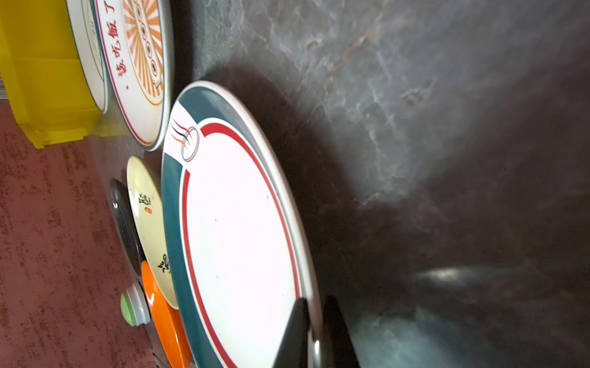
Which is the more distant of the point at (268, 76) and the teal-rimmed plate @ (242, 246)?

the teal-rimmed plate @ (242, 246)

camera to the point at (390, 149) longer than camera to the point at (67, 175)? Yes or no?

no

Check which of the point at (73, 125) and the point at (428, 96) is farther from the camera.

the point at (73, 125)

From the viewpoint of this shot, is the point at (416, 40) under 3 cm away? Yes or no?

no

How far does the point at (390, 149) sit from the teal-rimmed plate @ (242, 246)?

10.6 cm

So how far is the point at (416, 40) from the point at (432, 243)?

5.3 cm

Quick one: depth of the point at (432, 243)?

7.5 cm

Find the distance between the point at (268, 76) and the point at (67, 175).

87.8 cm

